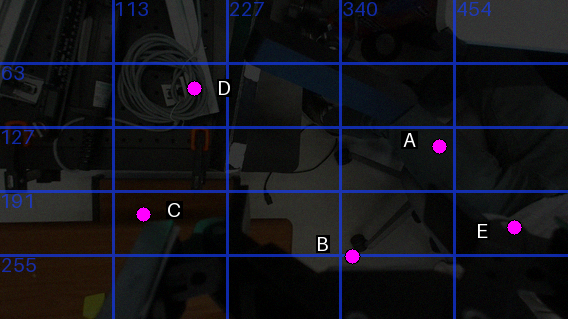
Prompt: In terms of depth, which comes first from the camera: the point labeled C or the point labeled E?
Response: The point labeled E

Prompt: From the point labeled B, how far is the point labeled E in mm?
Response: Approximately 1298 millimeters

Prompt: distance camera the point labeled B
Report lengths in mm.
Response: Approximately 1343 millimeters

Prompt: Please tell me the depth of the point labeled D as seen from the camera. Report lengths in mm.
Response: Approximately 499 millimeters

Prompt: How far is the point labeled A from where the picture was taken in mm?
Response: Approximately 684 millimeters

